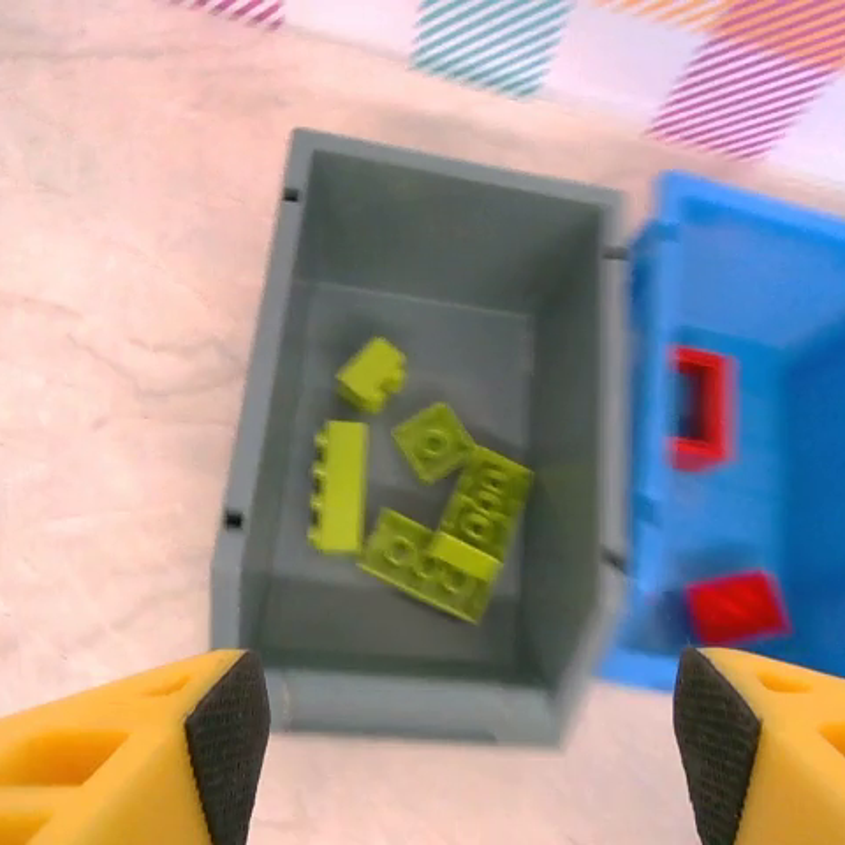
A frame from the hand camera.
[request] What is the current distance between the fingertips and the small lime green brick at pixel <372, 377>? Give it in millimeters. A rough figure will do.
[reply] About 273 millimeters.
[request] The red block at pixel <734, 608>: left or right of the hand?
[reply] Right.
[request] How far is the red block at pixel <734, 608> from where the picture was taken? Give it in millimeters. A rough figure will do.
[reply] About 365 millimeters.
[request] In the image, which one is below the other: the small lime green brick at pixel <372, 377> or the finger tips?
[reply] The finger tips.
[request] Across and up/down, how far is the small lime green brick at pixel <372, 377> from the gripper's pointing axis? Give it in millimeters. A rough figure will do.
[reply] Left 48 millimeters / down 61 millimeters.
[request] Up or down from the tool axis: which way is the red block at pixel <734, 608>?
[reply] Down.
